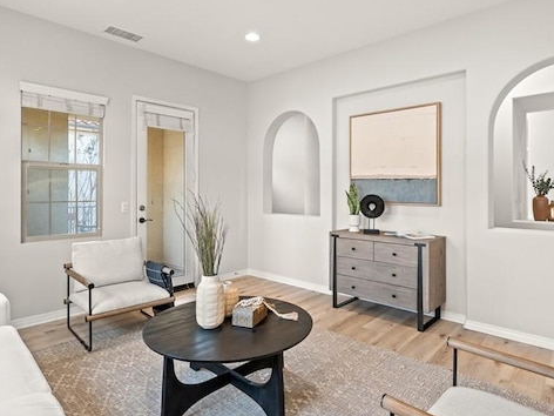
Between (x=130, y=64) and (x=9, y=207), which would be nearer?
(x=9, y=207)

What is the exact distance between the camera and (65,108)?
12.0ft

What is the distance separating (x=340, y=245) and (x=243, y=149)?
7.65ft

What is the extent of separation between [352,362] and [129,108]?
352cm

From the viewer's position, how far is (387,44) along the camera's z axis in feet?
12.4

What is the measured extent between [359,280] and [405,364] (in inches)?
44.8

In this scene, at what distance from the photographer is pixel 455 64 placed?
331cm

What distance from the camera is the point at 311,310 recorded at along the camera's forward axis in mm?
3878

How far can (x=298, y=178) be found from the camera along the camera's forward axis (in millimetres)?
6054

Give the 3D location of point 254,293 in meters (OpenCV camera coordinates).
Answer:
(-0.28, 1.06, 4.50)

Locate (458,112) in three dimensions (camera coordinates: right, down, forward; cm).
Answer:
(179, -94, 341)

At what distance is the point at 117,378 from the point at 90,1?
10.1 ft

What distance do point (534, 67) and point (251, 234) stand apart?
12.9ft

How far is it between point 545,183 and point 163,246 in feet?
15.7

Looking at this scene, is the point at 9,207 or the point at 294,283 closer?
the point at 9,207

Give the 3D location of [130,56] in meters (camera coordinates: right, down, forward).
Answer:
(-1.67, -1.73, 4.11)

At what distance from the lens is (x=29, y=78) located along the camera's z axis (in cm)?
344

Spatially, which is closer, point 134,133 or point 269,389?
point 269,389

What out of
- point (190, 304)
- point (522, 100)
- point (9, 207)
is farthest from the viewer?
point (522, 100)

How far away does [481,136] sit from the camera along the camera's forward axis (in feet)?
10.4

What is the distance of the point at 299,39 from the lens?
383cm

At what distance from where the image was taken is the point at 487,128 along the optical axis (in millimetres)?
3119

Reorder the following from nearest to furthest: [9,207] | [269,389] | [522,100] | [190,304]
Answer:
[269,389], [190,304], [9,207], [522,100]
